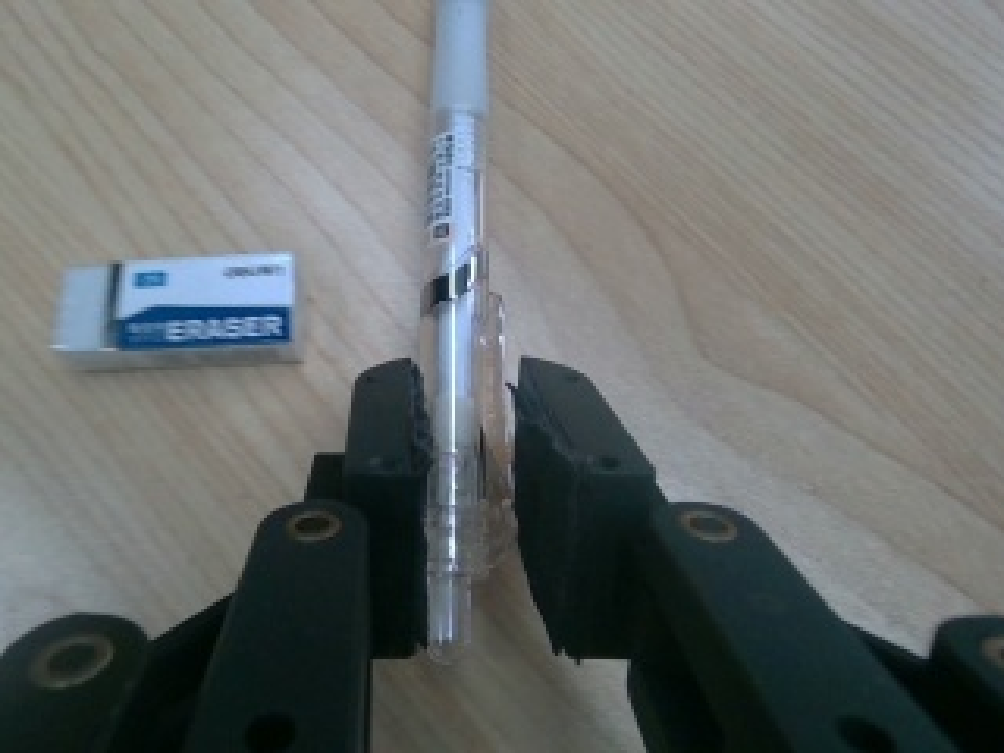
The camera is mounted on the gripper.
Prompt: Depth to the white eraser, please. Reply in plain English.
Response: Relative to the camera, the white eraser sits at a depth of 4.7 inches.

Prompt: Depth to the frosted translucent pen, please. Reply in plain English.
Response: Relative to the camera, the frosted translucent pen sits at a depth of 3.9 inches.

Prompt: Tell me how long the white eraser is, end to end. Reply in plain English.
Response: The object referred to as the white eraser is roughly 1.7 inches long.

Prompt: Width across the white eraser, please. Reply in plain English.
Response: A grasp on the white eraser requires a jaw opening of about 0.8 inches.

